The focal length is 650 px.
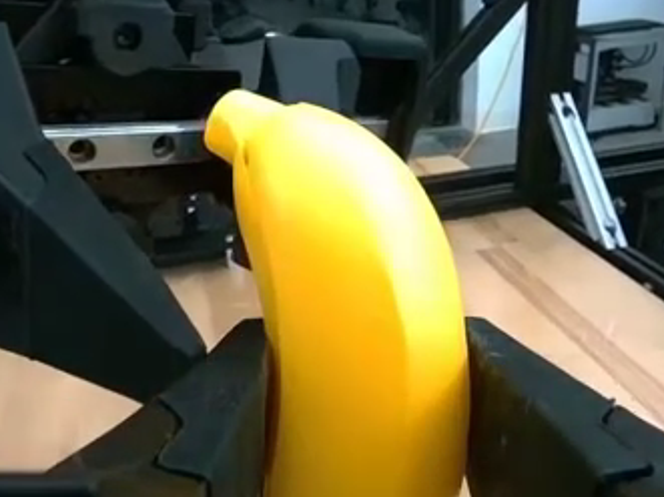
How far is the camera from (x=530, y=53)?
59.5 centimetres

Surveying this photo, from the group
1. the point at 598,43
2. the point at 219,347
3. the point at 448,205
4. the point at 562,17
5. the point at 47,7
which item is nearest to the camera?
the point at 219,347

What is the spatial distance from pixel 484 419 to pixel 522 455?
1.1cm

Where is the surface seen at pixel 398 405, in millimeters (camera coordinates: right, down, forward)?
(8, 20, 85)

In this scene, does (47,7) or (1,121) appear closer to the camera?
(1,121)

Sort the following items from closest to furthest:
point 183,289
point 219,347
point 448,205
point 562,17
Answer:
point 219,347 → point 183,289 → point 562,17 → point 448,205

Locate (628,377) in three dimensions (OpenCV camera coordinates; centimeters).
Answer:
(18.5, 8.1, 41.5)

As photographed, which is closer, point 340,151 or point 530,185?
point 340,151

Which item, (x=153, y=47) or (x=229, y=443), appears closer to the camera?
(x=229, y=443)

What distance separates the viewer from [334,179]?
9.1 cm

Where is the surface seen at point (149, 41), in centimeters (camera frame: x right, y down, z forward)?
(-4.3, -4.9, 15.0)

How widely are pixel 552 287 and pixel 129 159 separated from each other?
43.0 centimetres

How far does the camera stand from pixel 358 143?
9.5cm

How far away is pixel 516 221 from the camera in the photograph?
2.067 ft

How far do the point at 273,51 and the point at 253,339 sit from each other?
0.09 metres

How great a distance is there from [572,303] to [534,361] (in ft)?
1.43

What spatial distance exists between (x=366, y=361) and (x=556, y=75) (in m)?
0.58

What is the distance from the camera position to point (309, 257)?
89mm

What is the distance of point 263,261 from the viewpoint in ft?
0.31

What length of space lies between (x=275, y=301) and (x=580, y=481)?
0.04 meters

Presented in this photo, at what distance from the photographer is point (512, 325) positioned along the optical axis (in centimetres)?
47.1

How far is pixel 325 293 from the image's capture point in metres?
0.09

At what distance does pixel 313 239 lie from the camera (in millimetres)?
89
